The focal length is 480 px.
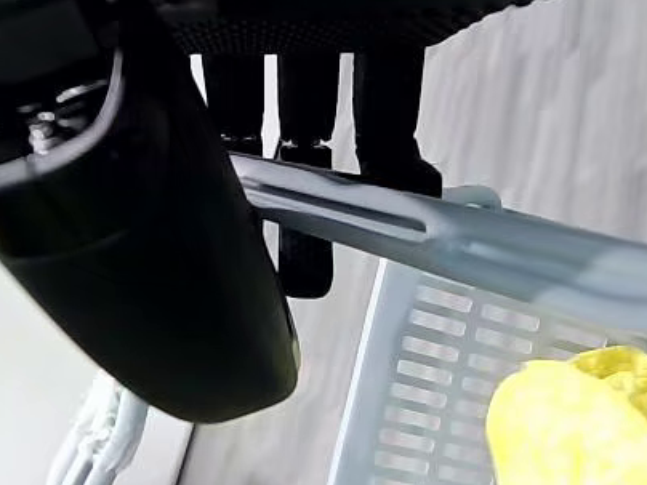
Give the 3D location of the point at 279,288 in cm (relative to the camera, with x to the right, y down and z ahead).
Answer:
(-0.8, 0.8, 8.5)

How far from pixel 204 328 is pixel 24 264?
0.028m

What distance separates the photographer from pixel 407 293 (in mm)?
264

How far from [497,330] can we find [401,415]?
70 mm

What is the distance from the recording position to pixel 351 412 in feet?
0.906

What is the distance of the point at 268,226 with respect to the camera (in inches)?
4.59

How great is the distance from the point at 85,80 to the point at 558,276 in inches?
3.28

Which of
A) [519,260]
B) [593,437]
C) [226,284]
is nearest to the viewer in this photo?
[226,284]

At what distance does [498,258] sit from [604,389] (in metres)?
0.185

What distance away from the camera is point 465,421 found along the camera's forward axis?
28.2 cm

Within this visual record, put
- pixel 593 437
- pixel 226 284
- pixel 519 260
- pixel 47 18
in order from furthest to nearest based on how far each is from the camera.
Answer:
pixel 593 437
pixel 519 260
pixel 226 284
pixel 47 18

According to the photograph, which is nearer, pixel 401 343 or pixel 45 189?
pixel 45 189

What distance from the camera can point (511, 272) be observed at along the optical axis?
0.308 ft

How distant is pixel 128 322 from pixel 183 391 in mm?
22

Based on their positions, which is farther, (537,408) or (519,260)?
(537,408)

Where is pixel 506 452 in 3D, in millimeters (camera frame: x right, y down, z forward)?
(89, 102, 259)

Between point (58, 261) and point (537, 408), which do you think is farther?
point (537, 408)

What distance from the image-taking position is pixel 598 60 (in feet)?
3.090

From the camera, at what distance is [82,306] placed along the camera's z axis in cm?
6.3

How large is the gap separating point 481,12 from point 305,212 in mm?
48

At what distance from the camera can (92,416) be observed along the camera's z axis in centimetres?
11.9

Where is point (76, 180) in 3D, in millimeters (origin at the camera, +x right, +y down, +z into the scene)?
(-27, -7, 51)

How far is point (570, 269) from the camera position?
91 millimetres
